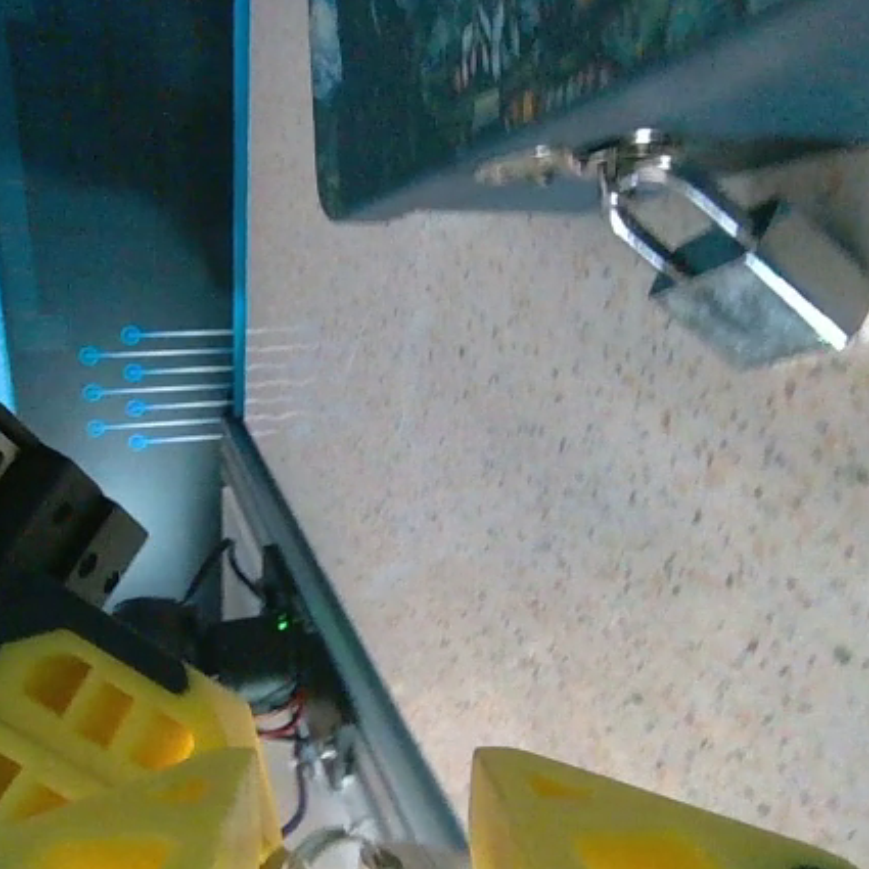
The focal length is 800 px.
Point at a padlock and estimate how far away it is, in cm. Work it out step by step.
Pixel: (765, 287)
Endpoints: (621, 174), (841, 348)
Span in the image = sqrt((841 - 621)^2 + (348 - 174)^2) = 280 px
Real span ≈ 5.1 cm
Distance from the camera = focal length * real span / span in the image = 800 * 5.1 / 280 = 14.6 cm
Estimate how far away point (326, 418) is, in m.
0.480
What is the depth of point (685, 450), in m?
0.195
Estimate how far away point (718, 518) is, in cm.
18.7
